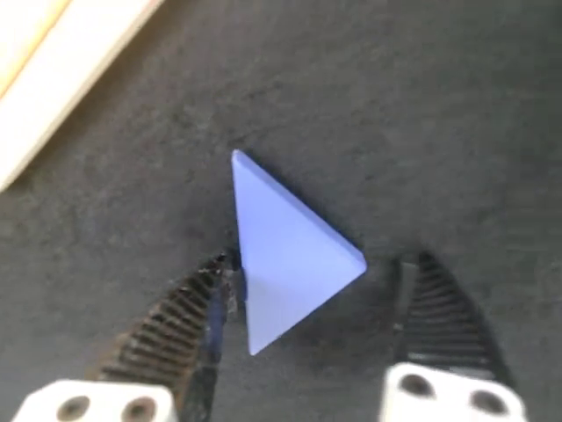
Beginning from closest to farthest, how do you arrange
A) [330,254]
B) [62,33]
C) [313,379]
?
[62,33]
[330,254]
[313,379]

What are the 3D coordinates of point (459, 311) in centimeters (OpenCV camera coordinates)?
(4.1, 2.4, 9.6)

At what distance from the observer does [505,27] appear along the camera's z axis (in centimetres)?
8.3

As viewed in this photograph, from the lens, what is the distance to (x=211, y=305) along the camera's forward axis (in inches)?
4.00

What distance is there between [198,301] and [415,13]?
0.274 feet

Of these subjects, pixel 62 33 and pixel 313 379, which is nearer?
pixel 62 33

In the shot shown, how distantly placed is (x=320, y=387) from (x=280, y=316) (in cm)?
3.6

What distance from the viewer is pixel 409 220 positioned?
106 millimetres

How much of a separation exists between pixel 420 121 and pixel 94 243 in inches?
3.81

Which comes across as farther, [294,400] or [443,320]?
[294,400]

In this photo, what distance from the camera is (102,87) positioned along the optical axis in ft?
0.316

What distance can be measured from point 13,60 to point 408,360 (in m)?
0.112

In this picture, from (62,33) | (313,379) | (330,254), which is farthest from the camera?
(313,379)

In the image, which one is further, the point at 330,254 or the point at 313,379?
the point at 313,379

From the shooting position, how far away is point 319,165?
10.1cm

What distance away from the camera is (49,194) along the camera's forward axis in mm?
111

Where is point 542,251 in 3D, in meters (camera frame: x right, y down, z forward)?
(0.067, 0.011, 0.107)

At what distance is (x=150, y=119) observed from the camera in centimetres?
9.9

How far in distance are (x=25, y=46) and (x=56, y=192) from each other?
0.127 feet

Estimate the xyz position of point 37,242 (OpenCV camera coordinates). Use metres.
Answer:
(-0.076, 0.009, 0.119)

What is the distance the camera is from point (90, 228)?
0.115m

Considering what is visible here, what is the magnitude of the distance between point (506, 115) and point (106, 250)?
0.371 ft

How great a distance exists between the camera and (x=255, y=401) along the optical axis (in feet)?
0.473
